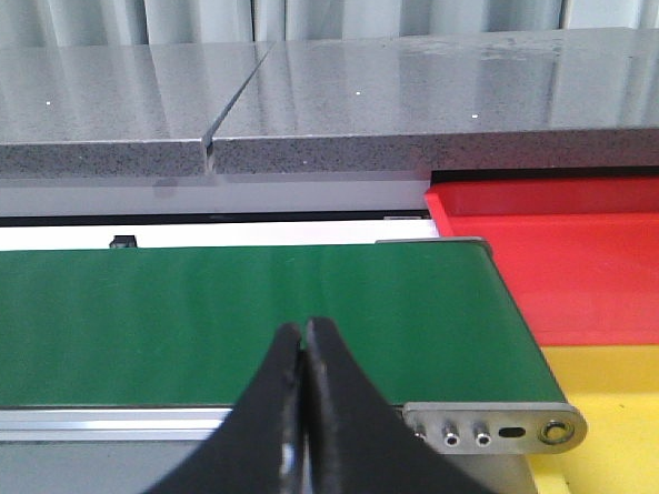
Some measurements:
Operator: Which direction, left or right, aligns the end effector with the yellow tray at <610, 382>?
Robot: Right.
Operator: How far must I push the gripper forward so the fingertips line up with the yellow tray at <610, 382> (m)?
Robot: Around 0.18 m.
